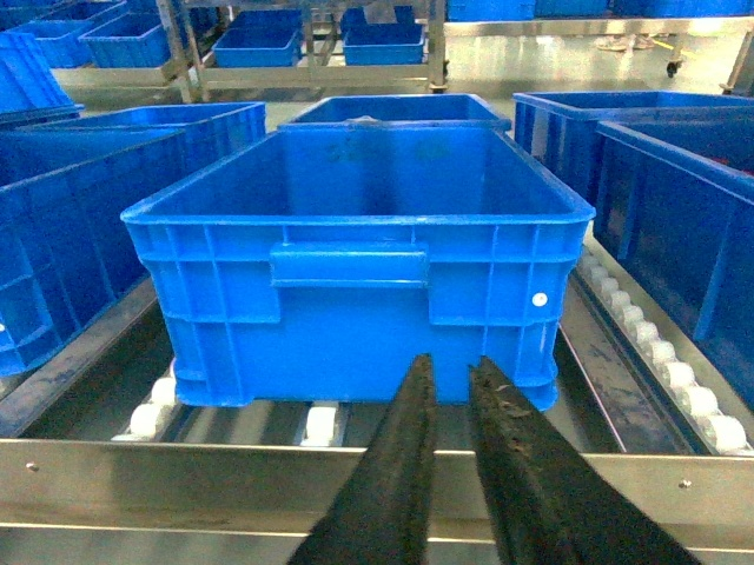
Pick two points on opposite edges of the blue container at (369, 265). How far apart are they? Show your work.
Actual size ≈ 29.6 cm
Endpoints: (145, 264), (571, 267)
Size in the image = sqrt((571 - 145)^2 + (267 - 264)^2) = 426 px
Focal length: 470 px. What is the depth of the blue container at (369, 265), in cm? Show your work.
Distance = focal length * actual size / size in the image = 470 * 29.6 / 426 = 32.7 cm
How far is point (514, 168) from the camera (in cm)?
51.1
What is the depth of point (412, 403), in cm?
9.1
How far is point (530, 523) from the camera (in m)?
0.069
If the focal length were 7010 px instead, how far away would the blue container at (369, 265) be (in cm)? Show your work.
Distance = focal length * actual size / size in the image = 7010 * 29.6 / 426 = 487.1 cm
